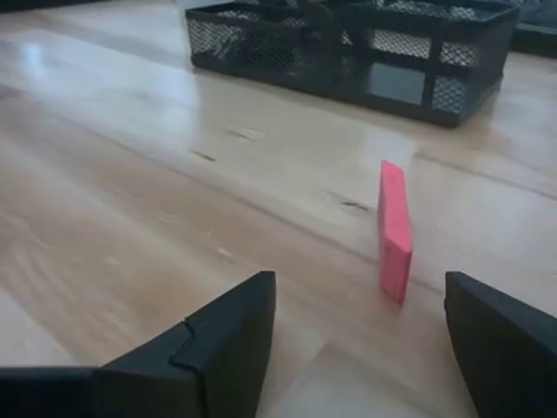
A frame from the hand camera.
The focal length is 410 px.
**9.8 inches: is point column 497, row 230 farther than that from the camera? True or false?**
false

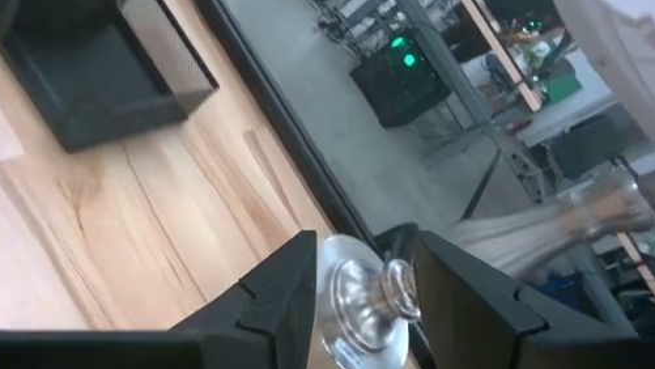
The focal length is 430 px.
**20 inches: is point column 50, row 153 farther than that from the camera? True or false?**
false

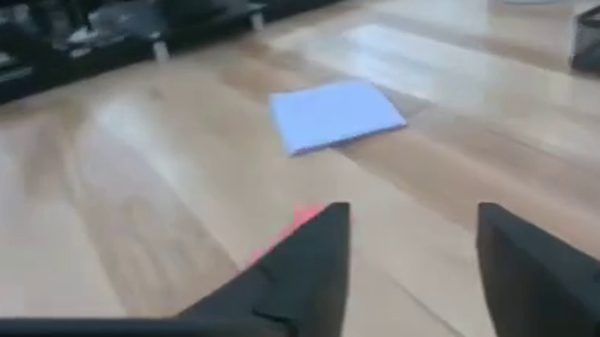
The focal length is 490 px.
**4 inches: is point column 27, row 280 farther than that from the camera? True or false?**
true

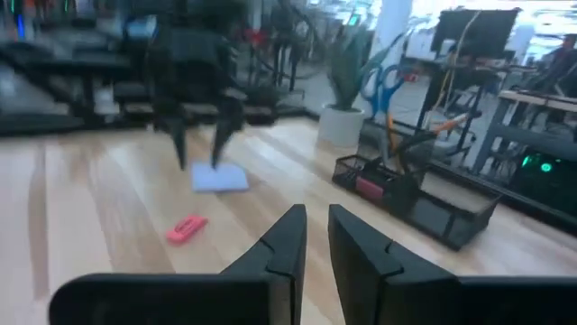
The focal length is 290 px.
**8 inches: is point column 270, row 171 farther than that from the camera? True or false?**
true

